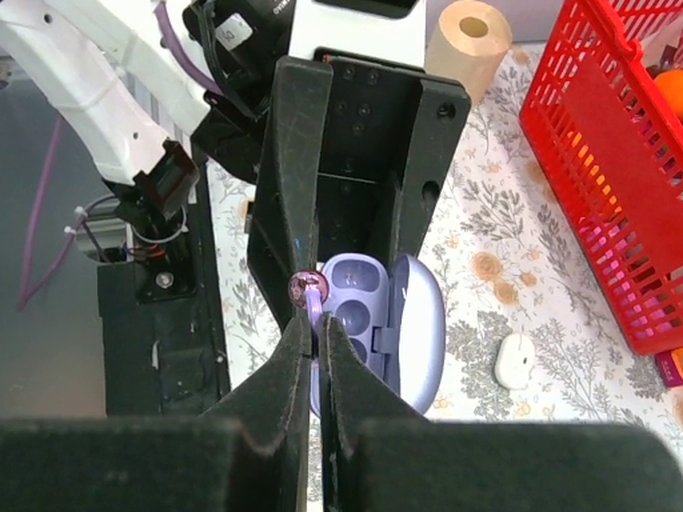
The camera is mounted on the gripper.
Q: Say how far the spot at pixel 158,188 is from the spot at pixel 556,336. Answer in cm.
A: 49.2
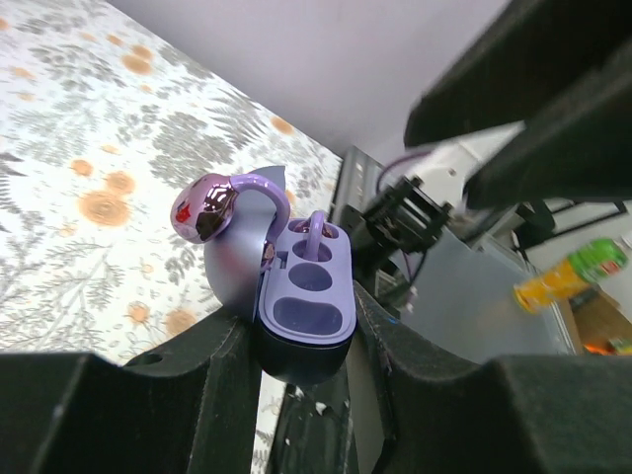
Q: Say how far the spot at pixel 410,363 is from the spot at pixel 444,322. Answer in cm.
A: 55.4
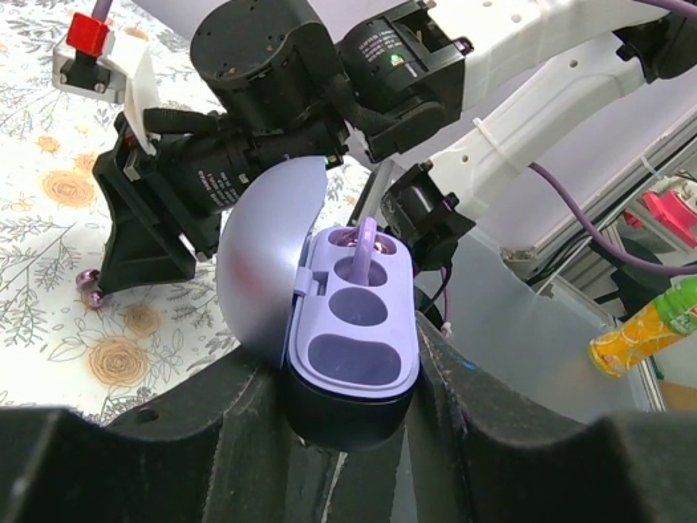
Q: Say how far the spot at pixel 604,394 is from the spot at pixel 255,29. Answer in cm.
A: 69.3
